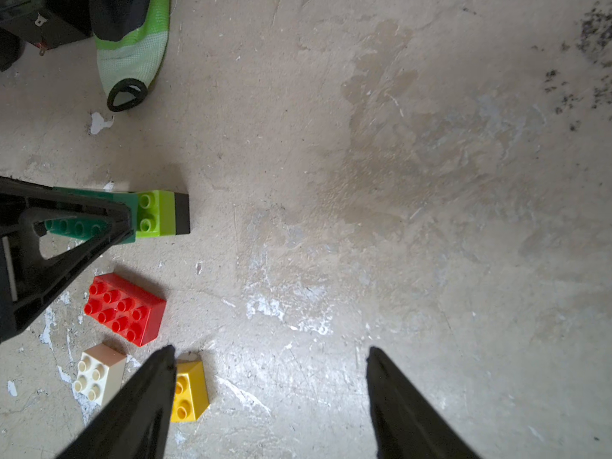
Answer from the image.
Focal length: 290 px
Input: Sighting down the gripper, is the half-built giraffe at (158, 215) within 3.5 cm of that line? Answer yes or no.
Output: no
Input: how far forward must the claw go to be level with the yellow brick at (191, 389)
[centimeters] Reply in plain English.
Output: Only counting the approach direction, the yellow brick at (191, 389) is forward of the fingertip plane by 7.0 cm.
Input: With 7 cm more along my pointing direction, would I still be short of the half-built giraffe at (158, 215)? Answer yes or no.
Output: yes
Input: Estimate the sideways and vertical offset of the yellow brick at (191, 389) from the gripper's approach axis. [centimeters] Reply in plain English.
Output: The alignment correction needed for the yellow brick at (191, 389) in the tool frame is 5.5 cm left and 12.3 cm down.
